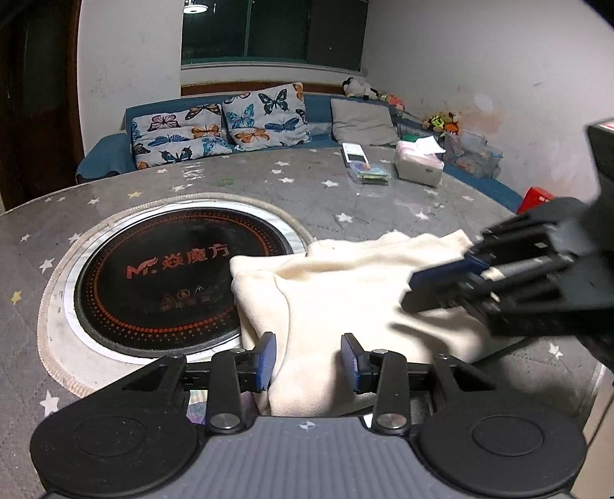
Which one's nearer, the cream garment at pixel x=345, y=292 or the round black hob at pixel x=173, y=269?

Going with the cream garment.

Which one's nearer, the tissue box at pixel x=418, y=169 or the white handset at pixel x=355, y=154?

Going with the tissue box.

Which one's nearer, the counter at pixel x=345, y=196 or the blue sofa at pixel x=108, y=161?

Going with the counter.

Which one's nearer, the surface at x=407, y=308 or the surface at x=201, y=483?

Going with the surface at x=201, y=483.

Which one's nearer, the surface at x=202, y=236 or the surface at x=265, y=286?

Going with the surface at x=265, y=286.

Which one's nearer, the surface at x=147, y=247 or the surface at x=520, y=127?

Going with the surface at x=147, y=247.

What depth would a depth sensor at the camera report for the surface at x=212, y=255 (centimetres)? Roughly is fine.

28 centimetres from the camera.

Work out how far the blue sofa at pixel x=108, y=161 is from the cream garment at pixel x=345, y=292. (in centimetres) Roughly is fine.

136 centimetres or so.

